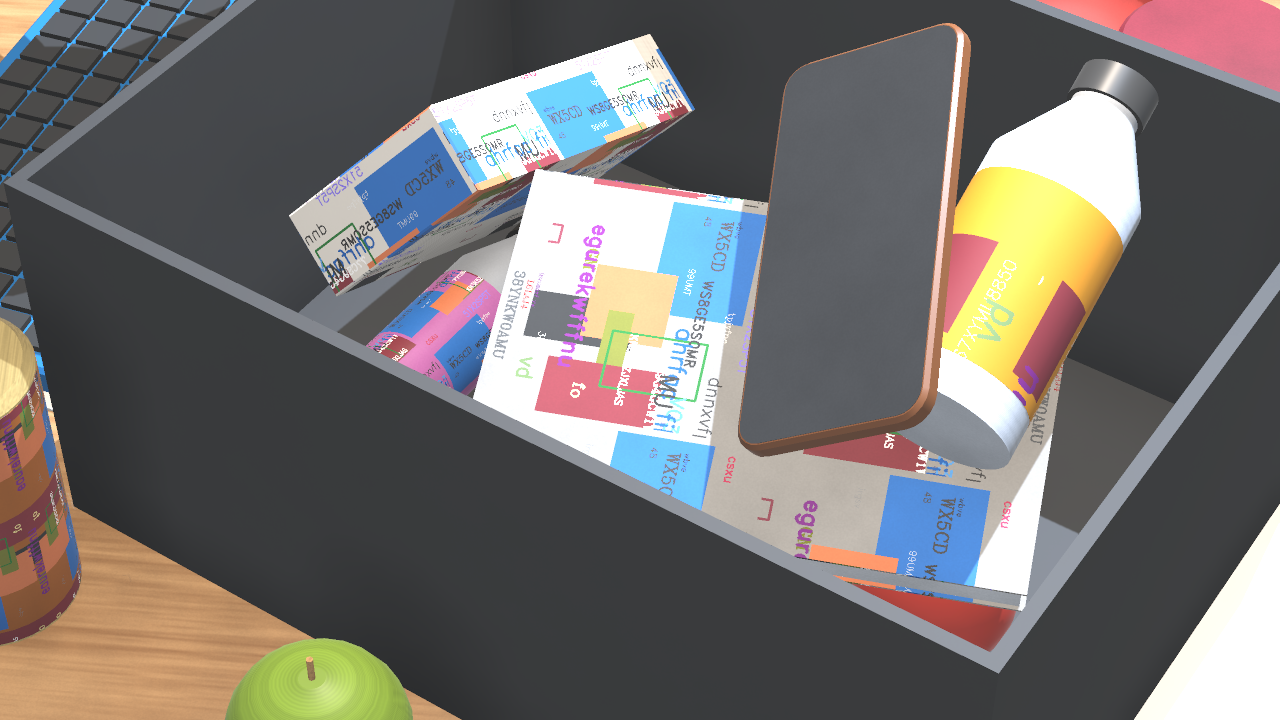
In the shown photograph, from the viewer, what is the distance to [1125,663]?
0.94 metres

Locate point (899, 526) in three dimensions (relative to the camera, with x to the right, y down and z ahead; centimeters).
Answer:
(9.1, 5.8, 94.2)

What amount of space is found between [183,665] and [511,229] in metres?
0.27

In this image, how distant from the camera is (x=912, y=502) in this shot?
0.95 metres

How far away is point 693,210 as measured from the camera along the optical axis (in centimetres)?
101.0

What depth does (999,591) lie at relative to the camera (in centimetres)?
92.8

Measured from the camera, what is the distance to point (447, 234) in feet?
3.49

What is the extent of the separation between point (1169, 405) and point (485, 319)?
0.28 m

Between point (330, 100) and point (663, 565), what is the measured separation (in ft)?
1.07

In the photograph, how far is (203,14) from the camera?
50.23 inches

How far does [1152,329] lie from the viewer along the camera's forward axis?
3.582 feet

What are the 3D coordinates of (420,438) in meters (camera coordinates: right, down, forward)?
(-0.073, 0.026, 0.898)

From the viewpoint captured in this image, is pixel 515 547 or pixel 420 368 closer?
pixel 515 547

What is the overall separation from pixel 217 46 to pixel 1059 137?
1.055 ft

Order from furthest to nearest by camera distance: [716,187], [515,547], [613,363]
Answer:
[716,187], [613,363], [515,547]

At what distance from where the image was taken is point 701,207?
101.1 cm

